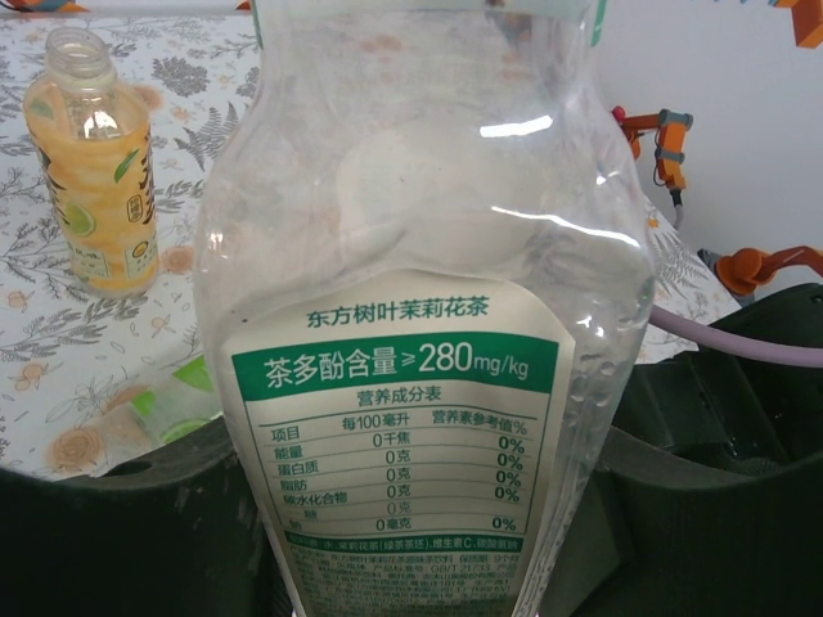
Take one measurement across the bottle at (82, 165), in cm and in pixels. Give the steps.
Real span ≈ 6.3 cm
Opposite edges: (45, 177), (149, 145)
Apparent span = √((149 - 45)² + (177 - 145)²) = 109 px
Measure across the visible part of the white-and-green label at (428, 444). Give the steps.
Real span ≈ 4.4 cm
Opposite edges: (248, 444), (556, 444)
Apparent span = 556 - 248 = 308 px
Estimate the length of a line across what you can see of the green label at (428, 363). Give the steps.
Real span ≈ 4.2 cm
Opposite edges: (236, 369), (556, 360)
Apparent span = √((556 - 236)² + (369 - 360)²) = 320 px
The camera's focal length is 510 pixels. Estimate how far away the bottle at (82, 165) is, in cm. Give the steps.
Distance from the camera = focal length × real span / apparent span = 510 × 6.3 / 109 = 29.5 cm
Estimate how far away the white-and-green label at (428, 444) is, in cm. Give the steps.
Distance from the camera = focal length × real span / apparent span = 510 × 4.4 / 308 = 7.3 cm
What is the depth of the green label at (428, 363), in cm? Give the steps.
Distance from the camera = focal length × real span / apparent span = 510 × 4.2 / 320 = 6.7 cm
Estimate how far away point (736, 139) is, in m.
0.713
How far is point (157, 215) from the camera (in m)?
0.460
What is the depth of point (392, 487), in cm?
7.4
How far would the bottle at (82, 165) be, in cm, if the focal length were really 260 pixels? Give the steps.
Distance from the camera = focal length × real span / apparent span = 260 × 6.3 / 109 = 15.0 cm
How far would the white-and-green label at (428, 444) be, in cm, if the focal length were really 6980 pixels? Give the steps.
Distance from the camera = focal length × real span / apparent span = 6980 × 4.4 / 308 = 99.7 cm
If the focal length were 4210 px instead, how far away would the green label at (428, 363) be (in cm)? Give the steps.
Distance from the camera = focal length × real span / apparent span = 4210 × 4.2 / 320 = 55.3 cm
